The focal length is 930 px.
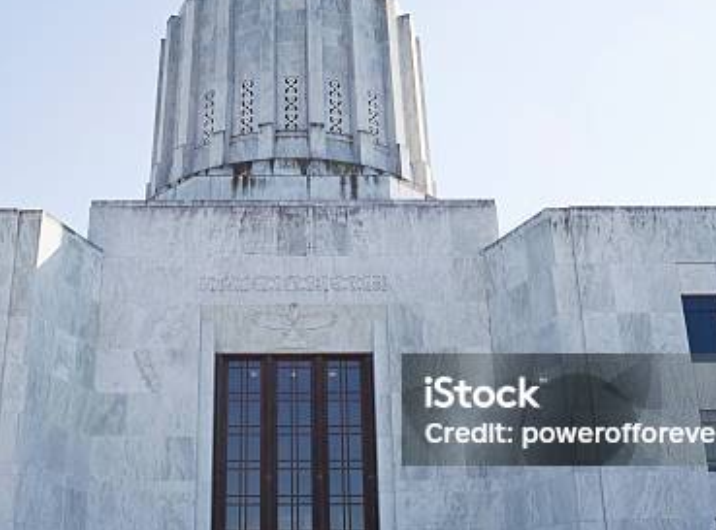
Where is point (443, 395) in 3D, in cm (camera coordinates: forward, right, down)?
(2801, 254, 389)

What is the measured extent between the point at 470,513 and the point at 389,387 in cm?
429

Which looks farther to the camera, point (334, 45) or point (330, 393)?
point (334, 45)

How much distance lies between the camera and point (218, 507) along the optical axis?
26.8 metres

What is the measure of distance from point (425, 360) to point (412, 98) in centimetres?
1261

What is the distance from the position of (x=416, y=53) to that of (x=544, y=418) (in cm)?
1769

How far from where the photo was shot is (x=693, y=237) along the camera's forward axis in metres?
27.3

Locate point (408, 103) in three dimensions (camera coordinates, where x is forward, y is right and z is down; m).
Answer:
(36.46, 1.95, -6.30)

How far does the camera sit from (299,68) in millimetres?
34821

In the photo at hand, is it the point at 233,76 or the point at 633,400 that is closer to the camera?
the point at 633,400

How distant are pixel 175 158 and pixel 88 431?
12019mm

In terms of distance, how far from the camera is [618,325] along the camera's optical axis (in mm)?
25972

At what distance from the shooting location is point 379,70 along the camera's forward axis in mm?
35998

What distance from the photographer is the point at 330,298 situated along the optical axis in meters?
29.0

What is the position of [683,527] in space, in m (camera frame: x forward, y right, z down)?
(24.28, 8.28, 6.68)

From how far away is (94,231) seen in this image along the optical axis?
29298 millimetres

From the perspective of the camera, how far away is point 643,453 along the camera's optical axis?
2470 cm

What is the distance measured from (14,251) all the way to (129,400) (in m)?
5.54

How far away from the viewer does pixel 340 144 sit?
34.0 metres

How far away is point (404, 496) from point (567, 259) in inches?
323

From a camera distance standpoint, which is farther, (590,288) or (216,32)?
(216,32)
